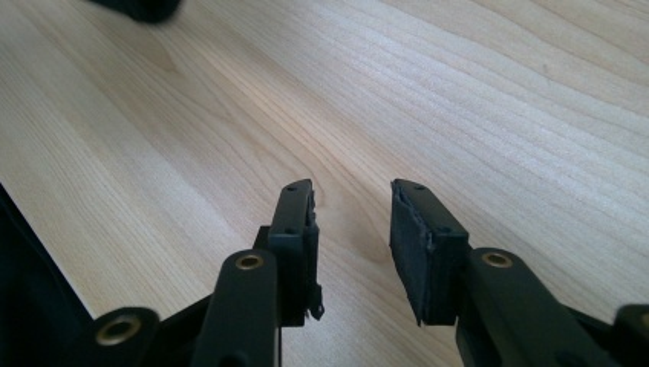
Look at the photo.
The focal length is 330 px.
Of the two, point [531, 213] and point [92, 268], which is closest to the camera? point [531, 213]
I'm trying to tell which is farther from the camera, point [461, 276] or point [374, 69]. point [374, 69]
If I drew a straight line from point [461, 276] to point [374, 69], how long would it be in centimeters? 11.5 centimeters
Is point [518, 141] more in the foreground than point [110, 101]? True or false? true
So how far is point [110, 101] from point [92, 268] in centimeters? 9.6 centimeters
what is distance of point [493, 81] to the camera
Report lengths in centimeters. 14.5 centimeters
